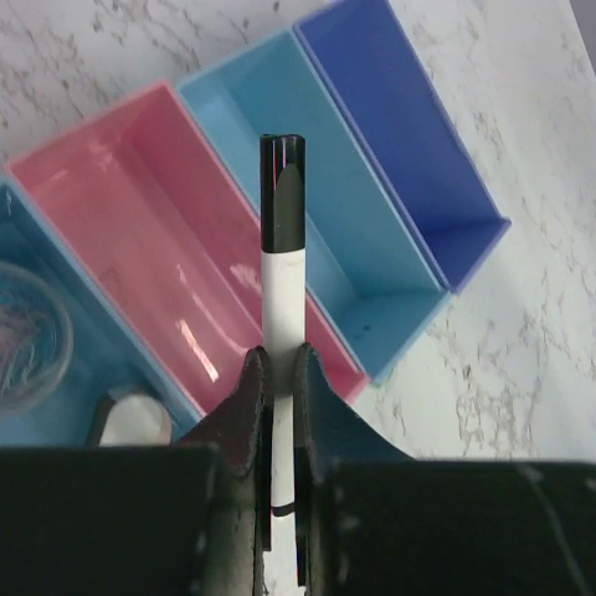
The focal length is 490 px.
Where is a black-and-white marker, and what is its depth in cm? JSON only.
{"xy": [282, 152], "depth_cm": 12.4}
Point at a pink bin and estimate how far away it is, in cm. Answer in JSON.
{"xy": [130, 186], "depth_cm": 25.8}
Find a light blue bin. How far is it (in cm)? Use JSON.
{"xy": [371, 279], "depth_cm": 31.3}
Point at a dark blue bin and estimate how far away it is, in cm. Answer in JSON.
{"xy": [356, 46], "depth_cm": 29.9}
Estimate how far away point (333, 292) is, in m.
0.321
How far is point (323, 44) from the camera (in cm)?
31.3
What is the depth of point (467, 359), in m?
0.392
